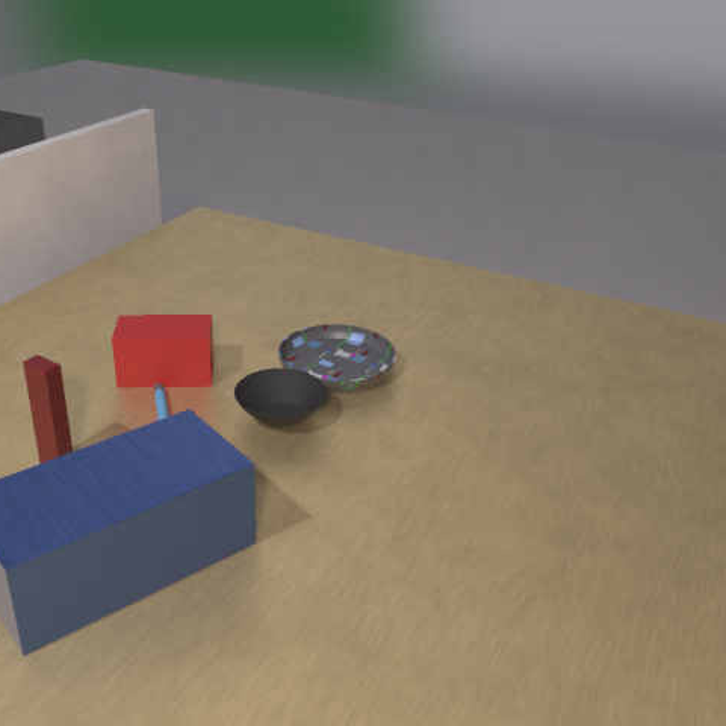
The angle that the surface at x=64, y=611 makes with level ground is 90 deg.
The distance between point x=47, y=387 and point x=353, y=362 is 34.8 cm.
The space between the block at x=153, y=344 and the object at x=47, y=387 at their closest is 12.8 cm.
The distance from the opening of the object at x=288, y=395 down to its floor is 2.7 cm.
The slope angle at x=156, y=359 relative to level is 90 deg.
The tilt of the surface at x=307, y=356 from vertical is 90 deg.
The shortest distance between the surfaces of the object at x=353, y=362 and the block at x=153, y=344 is 7.0 cm.
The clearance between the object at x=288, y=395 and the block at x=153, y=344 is 4.7 cm.
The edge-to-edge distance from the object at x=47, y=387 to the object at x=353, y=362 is 24.3 cm.
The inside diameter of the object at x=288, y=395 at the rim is 8.8 cm.
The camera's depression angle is 30 deg.
